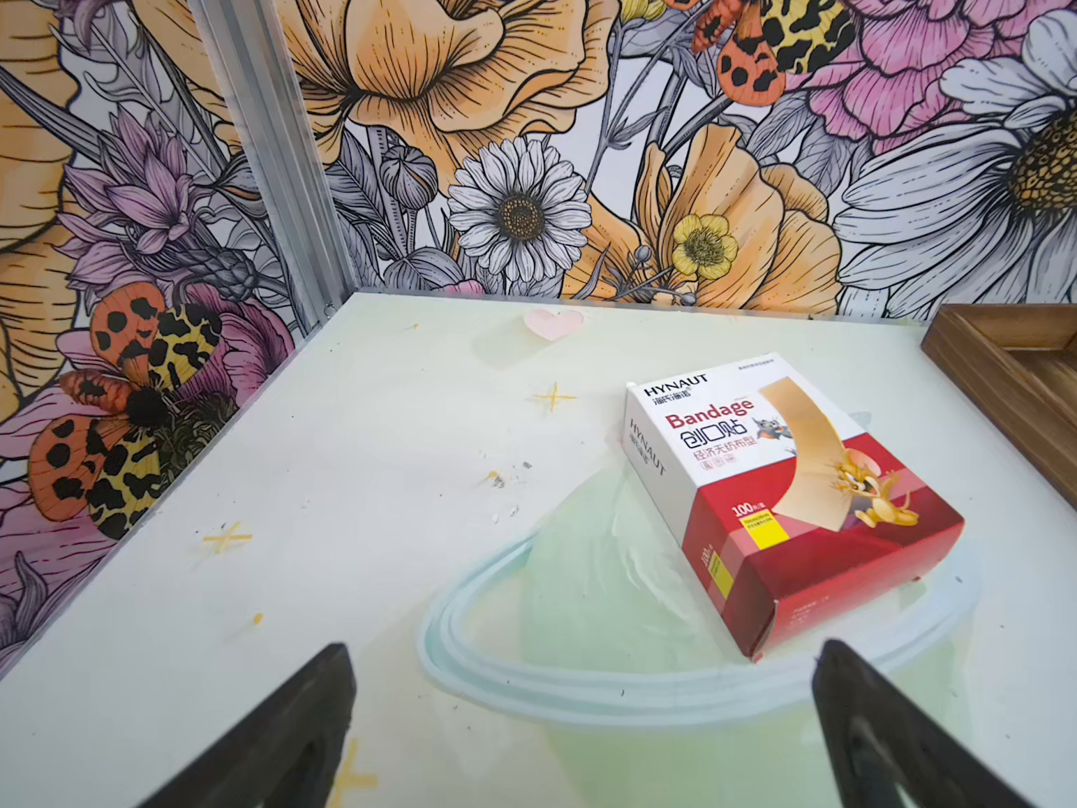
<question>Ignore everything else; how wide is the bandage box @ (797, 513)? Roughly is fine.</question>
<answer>11 centimetres</answer>
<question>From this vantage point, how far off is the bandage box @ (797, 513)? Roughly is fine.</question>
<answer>20 centimetres</answer>
